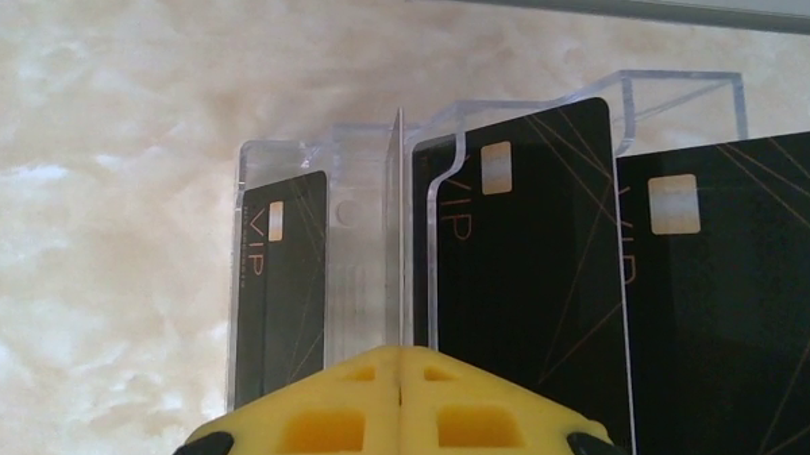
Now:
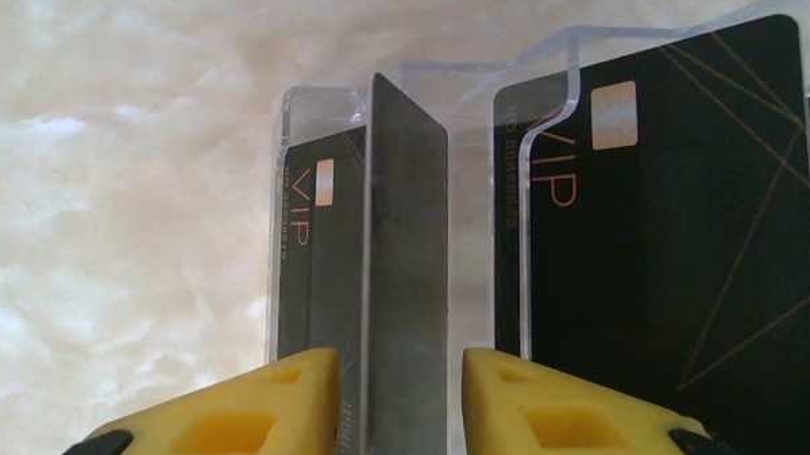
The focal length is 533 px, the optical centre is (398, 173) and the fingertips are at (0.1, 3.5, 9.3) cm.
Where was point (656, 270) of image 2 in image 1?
[524, 290]
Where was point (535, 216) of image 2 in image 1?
[441, 247]
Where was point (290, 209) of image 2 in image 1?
[248, 244]
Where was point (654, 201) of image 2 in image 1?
[522, 236]
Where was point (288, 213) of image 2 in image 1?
[246, 248]
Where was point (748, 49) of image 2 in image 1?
[580, 121]
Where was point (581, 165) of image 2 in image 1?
[474, 207]
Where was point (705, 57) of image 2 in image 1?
[554, 126]
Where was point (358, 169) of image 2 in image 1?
[302, 210]
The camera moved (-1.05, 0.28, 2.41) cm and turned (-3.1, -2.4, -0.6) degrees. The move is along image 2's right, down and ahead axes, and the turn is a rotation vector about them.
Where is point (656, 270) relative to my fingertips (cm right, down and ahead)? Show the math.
Same point in image 1: (524, 290)
Lens distortion: small
With the camera's turn undone = (524, 290) rotated by (3.1, 2.4, 0.6) degrees = (545, 263)
Shift in x = 545 − 656 = -111 px
Pixels from centre = 545 − 398 = 147 px
Depth = (focal length × move right − pixels from centre × move ahead) / shift = (533 × (-1.05) − 147 × 2.41) / (-111) = (-559.65 − 354.27) / (-111) = -913.92 / (-111) = 8.2 cm
Right of the camera = (x − centre x) × depth / focal length = (656 − 398) × 8.2 / 533 = 4.0 cm
Down from the camera = (y − centre y) × depth / focal length = (270 − 173) × 8.2 / 533 = 1.5 cm
Offset = (right, down, depth) − fingertips = (4.0, 1.5, 8.2) − (0.1, 3.5, 9.3) = (3.9, -2.0, -1.1) cm
Would the fingertips close on that exact spot? no
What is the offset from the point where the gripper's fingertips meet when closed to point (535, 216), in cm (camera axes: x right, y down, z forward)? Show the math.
Same point in image 1: (441, 247)
Lens distortion: small
With the camera's turn undone = (441, 247) rotated by (3.1, 2.4, 0.6) degrees = (463, 219)
Shift in x = 463 − 535 = -72 px
Pixels from centre = 463 − 398 = 65 px
Depth = (focal length × move right − pixels from centre × move ahead) / shift = (533 × (-1.05) − 65 × 2.41) / (-72) = (-559.65 − 156.65) / (-72) = -716.3 / (-72) = 9.9 cm
Right of the camera = (x − centre x) × depth / focal length = (535 − 398) × 9.9 / 533 = 2.5 cm
Down from the camera = (y − centre y) × depth / focal length = (216 − 173) × 9.9 / 533 = 0.8 cm
Offset = (right, down, depth) − fingertips = (2.5, 0.8, 9.9) − (0.1, 3.5, 9.3) = (2.4, -2.7, 0.6) cm
Would the fingertips close on that exact spot? no
